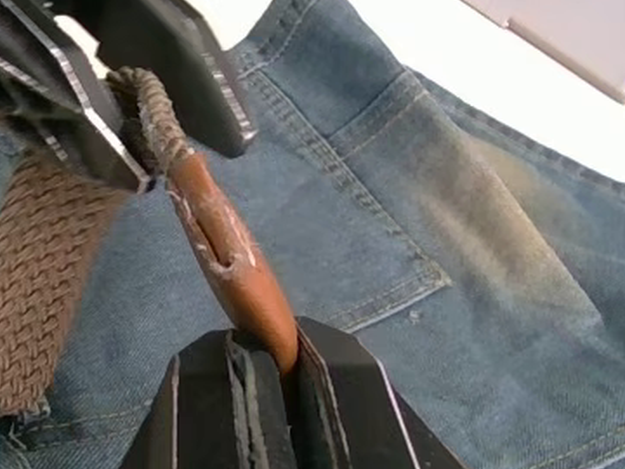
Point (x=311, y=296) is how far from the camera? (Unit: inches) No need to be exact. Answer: 11 inches
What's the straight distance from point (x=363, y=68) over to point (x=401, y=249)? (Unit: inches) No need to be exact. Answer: 4 inches
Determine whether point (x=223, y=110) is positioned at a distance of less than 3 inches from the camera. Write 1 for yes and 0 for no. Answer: 0
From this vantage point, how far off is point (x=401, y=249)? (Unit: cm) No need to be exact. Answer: 33 centimeters
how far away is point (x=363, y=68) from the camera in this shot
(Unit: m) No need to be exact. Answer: 0.37 meters
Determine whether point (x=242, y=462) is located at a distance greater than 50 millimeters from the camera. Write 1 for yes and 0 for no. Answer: 1
